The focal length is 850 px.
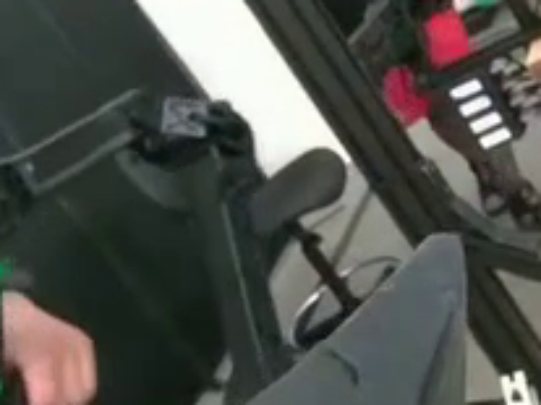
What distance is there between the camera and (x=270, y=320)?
79.2 cm

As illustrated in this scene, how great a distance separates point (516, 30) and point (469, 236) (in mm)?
1215

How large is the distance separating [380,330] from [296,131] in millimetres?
3680

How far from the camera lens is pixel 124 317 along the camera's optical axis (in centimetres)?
308.7

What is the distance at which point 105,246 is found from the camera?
313.2 centimetres

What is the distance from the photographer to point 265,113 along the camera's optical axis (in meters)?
3.76

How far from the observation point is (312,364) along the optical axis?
74 millimetres

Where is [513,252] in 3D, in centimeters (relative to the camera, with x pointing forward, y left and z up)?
(60.9, -17.8, -3.7)

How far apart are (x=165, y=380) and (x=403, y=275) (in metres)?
3.10

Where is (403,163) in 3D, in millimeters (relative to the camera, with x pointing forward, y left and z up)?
(602, -96, 28)

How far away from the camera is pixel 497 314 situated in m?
0.64

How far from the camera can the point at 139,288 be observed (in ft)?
10.42

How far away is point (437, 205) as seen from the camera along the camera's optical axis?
60.9 cm

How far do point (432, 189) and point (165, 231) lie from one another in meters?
2.78

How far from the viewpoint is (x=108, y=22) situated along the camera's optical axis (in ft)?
11.78

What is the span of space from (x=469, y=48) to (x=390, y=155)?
124.1cm

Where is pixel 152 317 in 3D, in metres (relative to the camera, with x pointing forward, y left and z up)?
(3.172, 0.382, -0.393)
